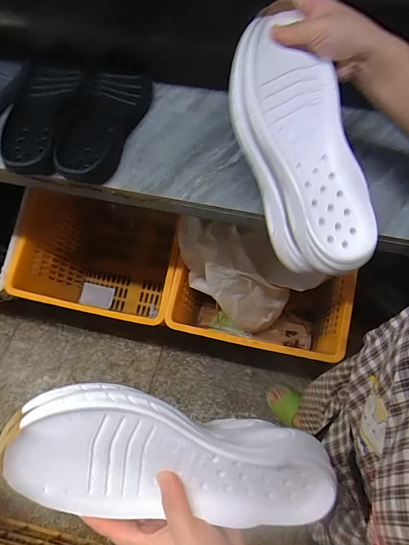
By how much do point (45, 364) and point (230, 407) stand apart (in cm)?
74.9

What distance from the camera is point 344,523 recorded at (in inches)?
16.45

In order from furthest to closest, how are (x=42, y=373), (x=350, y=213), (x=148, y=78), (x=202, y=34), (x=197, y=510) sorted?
(x=42, y=373) → (x=202, y=34) → (x=148, y=78) → (x=350, y=213) → (x=197, y=510)

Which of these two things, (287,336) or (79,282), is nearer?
(287,336)

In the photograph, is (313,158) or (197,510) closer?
(197,510)

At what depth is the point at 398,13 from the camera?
828mm

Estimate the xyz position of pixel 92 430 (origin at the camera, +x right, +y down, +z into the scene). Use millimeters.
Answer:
(-86, 122, 271)

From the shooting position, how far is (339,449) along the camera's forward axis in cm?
44.8

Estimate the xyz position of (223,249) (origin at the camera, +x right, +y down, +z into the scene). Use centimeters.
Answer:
(4.4, -5.2, 81.8)

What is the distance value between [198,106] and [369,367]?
50.3cm

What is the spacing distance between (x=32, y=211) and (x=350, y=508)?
1.026 metres

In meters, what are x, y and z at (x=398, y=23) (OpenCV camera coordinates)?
(0.453, -0.577, 0.851)

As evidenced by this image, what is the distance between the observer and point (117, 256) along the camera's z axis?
1.439m

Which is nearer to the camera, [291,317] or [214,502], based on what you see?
[214,502]

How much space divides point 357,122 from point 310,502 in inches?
22.30

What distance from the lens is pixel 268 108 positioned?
40.9 cm

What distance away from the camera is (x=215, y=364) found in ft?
4.515

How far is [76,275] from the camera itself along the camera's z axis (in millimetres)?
1352

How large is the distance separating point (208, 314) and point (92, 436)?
985 millimetres

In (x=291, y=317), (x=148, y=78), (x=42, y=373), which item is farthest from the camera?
(x=42, y=373)

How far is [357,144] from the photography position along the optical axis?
0.584 meters

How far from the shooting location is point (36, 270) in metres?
1.131

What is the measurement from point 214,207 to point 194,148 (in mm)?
117
